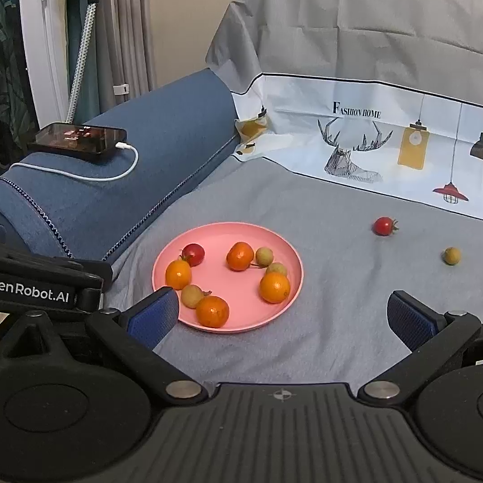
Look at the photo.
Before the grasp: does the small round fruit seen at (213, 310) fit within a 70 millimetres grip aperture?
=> Yes
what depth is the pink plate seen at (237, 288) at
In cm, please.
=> Depth: 43.3 centimetres.
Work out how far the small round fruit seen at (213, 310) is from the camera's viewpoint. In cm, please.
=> I'd estimate 36.9 centimetres.
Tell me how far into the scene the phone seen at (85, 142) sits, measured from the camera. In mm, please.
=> I'd estimate 412 millimetres.
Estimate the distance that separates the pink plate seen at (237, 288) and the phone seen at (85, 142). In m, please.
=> Looks like 0.299 metres.
